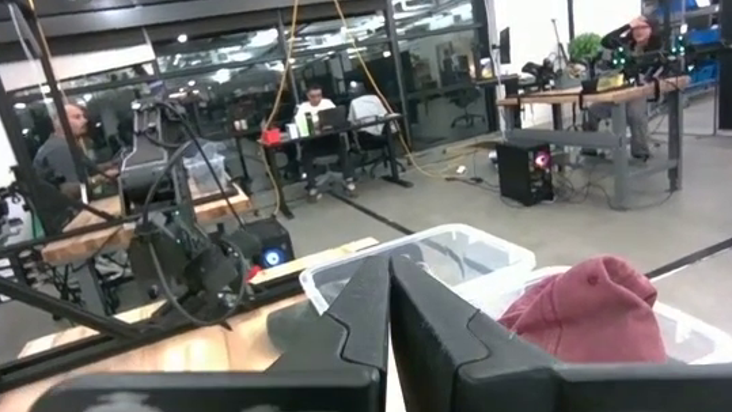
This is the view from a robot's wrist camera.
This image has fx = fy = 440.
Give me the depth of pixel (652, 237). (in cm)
about 270.8 cm
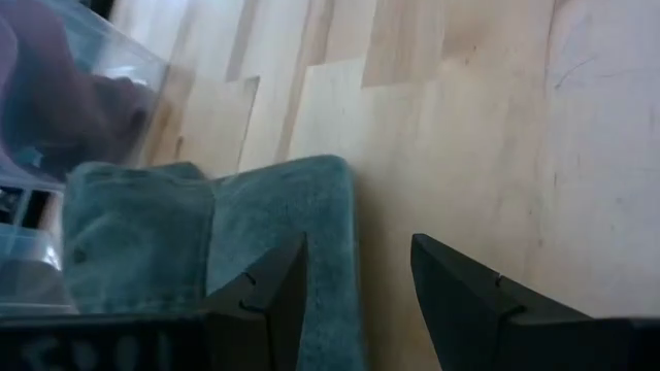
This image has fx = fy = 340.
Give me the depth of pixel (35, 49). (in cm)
about 22.8 cm
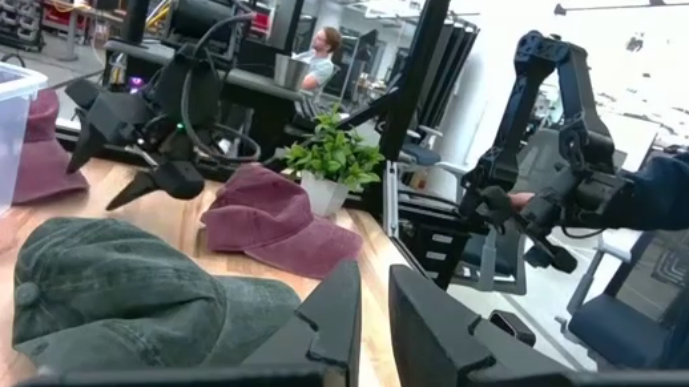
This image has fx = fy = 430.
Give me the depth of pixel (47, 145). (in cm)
about 52.0 cm
